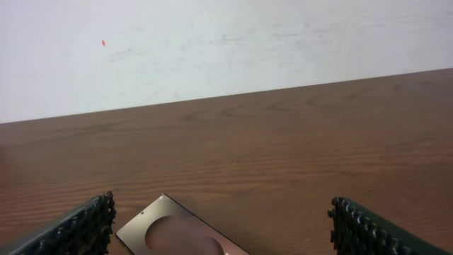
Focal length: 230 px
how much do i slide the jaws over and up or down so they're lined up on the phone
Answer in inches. left: 2.9 in, down: 6.2 in
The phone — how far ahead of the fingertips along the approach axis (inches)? around 4.7 in
